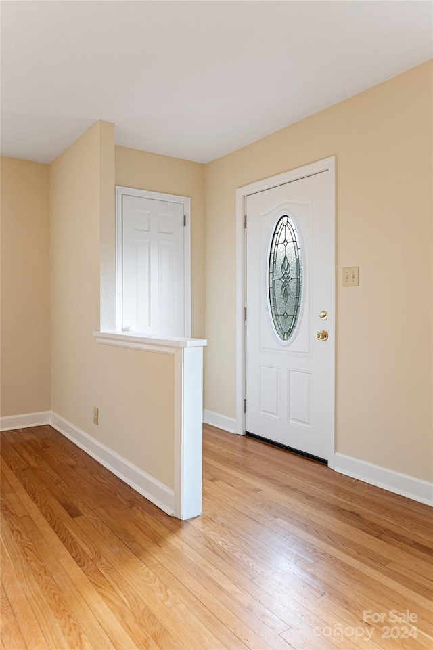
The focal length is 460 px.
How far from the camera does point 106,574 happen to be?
1.91m

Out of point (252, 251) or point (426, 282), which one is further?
point (252, 251)

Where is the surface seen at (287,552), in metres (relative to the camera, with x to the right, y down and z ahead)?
(0.32, 1.02, 2.08)

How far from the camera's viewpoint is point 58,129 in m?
3.49

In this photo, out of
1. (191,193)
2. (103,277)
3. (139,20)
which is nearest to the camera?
(139,20)

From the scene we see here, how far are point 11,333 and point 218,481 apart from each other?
2.43m

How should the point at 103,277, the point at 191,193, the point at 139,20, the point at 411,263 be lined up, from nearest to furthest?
the point at 139,20, the point at 411,263, the point at 103,277, the point at 191,193

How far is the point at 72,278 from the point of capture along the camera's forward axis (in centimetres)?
385

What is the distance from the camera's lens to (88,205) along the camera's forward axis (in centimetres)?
352

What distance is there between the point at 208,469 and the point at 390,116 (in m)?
2.49

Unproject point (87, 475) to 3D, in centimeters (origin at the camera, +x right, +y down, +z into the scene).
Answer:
(-85, 99, 304)

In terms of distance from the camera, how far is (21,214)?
13.8ft

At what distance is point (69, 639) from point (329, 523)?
4.37 feet

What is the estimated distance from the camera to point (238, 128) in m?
3.50

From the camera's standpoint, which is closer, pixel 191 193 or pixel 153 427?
pixel 153 427

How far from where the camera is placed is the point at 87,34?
229cm

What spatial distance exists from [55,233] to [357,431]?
10.2 ft

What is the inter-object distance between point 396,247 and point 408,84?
92cm

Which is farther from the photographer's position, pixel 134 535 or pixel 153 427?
pixel 153 427

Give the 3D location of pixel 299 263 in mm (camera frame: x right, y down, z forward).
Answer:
(612, -457, 3412)

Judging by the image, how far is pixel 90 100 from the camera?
3.02 m

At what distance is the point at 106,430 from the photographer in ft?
10.6

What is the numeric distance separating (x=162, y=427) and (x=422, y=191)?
195cm
